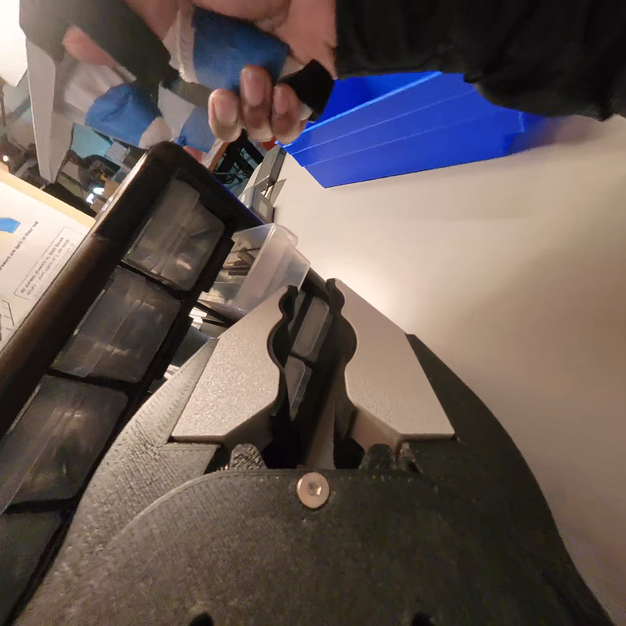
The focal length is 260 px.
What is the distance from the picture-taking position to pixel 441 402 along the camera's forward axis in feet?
0.234

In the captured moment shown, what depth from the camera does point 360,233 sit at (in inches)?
13.41

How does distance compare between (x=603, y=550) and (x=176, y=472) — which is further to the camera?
(x=603, y=550)

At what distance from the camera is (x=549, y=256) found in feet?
0.652

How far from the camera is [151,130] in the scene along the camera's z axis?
142 mm

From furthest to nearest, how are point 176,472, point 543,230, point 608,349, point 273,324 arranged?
point 543,230 → point 608,349 → point 273,324 → point 176,472

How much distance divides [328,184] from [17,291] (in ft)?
1.653

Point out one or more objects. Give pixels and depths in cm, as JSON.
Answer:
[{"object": "blue bin", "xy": [406, 135], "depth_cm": 28.4}, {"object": "black cabinet", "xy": [84, 264], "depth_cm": 11.9}, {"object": "pale table", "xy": [474, 271], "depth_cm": 22.8}]

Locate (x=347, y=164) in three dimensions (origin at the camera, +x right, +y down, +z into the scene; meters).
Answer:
(0.048, -0.207, 0.365)

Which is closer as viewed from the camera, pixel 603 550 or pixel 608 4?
pixel 608 4

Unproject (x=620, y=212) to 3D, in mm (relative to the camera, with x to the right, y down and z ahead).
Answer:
(216, -70, 184)

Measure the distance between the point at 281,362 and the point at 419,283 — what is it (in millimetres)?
152

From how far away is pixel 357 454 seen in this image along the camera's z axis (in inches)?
8.56

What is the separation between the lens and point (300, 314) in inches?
9.33

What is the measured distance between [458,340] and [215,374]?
196 mm

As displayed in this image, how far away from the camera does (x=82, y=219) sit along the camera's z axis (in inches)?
17.24

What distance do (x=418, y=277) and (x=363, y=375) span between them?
0.207 meters

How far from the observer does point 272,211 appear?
0.516 meters
